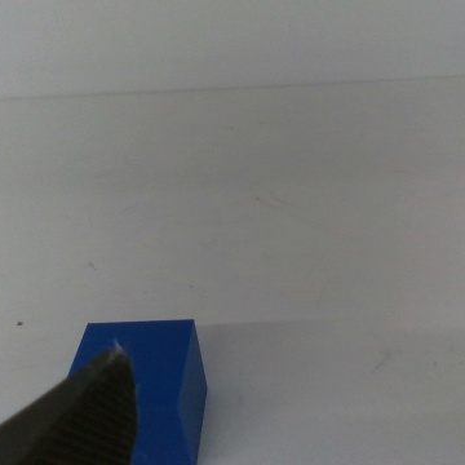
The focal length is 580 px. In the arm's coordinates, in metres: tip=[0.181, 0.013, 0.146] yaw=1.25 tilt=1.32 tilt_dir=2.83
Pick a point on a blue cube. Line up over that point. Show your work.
Blue cube: at (154, 386)
Where the gripper would land: below the picture
Error right in the picture ≈ -0.065 m
Error up in the picture ≈ 0.087 m
Picture right, in the arm's axes = (cos(yaw), sin(yaw)) = (cos(1.25), sin(1.25)) = (0.315, 0.949)
Picture up, in the arm's axes = (-sin(yaw), cos(yaw)) = (-0.949, 0.315)
Move = error right * picture right + error up * picture up = -0.065 * (0.315, 0.949) + 0.087 * (-0.949, 0.315) = (-0.103, -0.034) m
New position = tip + move = (0.181, 0.013) + (-0.103, -0.034) = (0.078, -0.021) m
Distance to move = sqrt((-0.103)^2 + (-0.034)^2) = 0.108 m
Lined up to begin with (within 0.02 m)? 0.108 >= 0.02, so no
